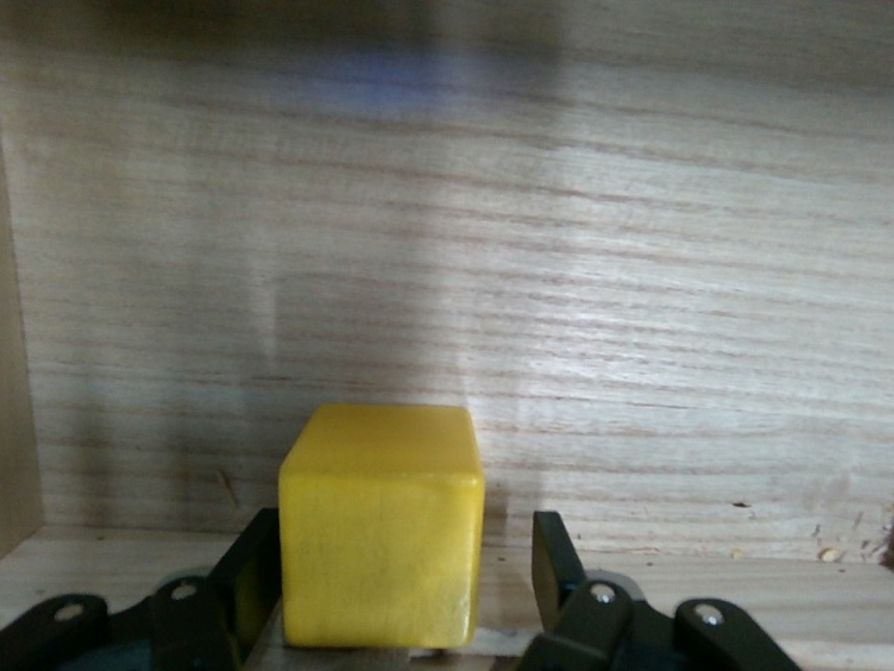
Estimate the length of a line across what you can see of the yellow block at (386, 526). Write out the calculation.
Actual size ~ 4.8 cm
Edges: (280, 525), (480, 527)
Size in pixels = sqrt((480 - 280)**2 + (527 - 525)**2) = 200 px
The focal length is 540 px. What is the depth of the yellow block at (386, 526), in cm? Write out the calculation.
Distance from the camera = focal length * actual size / size in pixels = 540 * 4.8 / 200 = 13.0 cm
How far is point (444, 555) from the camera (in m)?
0.131
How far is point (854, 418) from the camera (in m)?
0.181
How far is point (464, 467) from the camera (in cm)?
13.3
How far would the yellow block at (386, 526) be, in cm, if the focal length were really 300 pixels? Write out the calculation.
Distance from the camera = focal length * actual size / size in pixels = 300 * 4.8 / 200 = 7.2 cm
